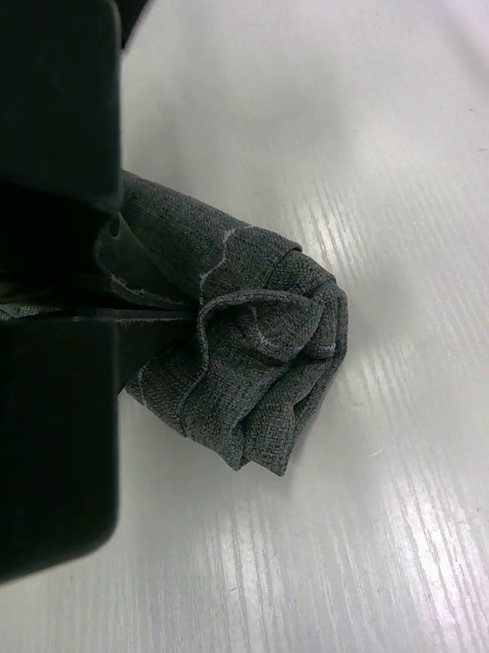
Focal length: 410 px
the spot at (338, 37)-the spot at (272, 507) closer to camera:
The spot at (272, 507).
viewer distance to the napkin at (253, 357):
13.6 centimetres.
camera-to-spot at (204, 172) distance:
19.0 centimetres.
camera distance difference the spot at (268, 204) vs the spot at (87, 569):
2.9 centimetres.
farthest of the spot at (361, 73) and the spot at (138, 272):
The spot at (361, 73).
